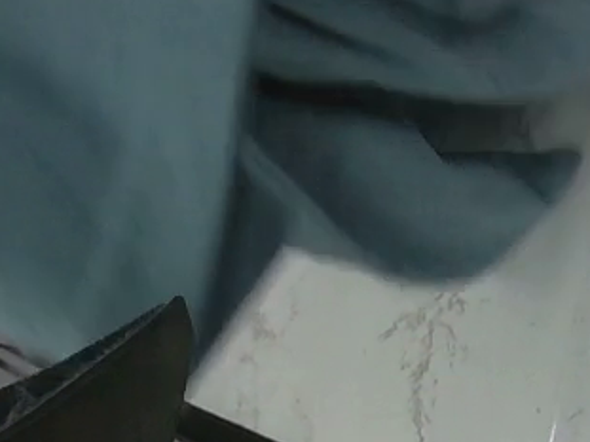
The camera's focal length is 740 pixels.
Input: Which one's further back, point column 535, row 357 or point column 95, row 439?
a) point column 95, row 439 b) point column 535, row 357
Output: b
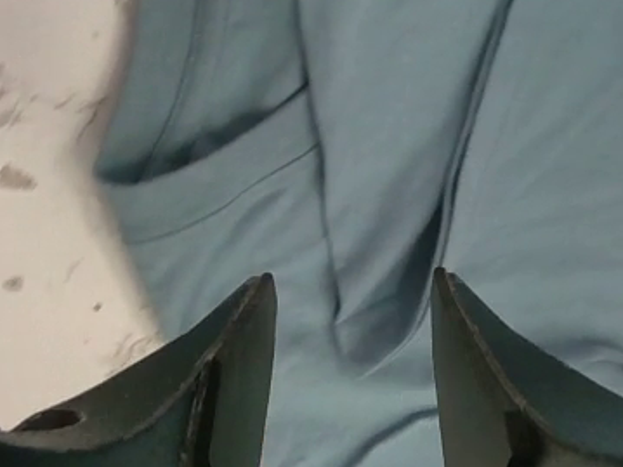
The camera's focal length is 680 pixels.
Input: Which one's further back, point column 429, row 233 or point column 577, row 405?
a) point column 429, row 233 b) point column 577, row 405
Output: a
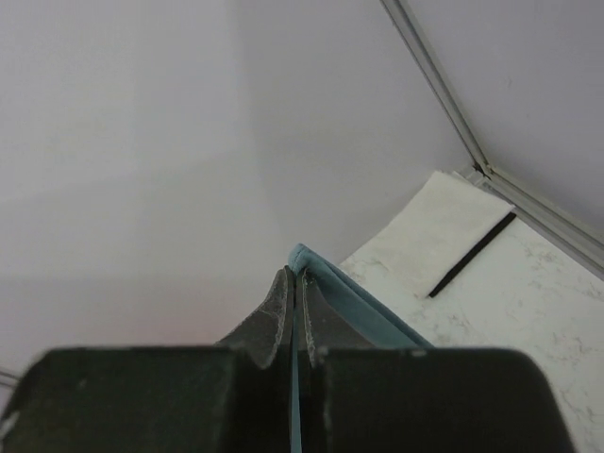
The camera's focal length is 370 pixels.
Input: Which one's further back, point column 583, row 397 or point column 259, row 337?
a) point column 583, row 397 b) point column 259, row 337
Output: a
